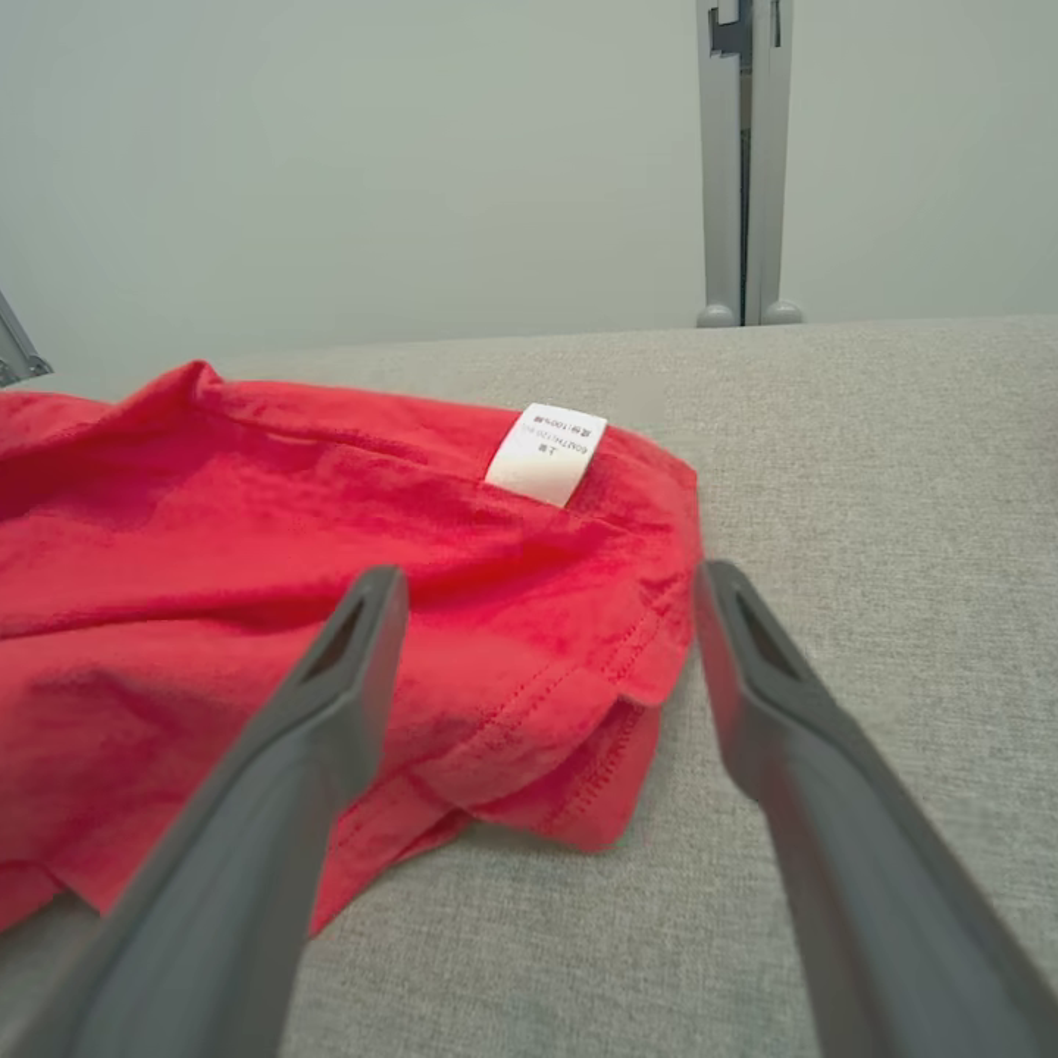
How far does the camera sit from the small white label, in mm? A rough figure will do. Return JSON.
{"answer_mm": 221}

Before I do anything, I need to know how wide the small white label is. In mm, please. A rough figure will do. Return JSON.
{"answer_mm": 26}

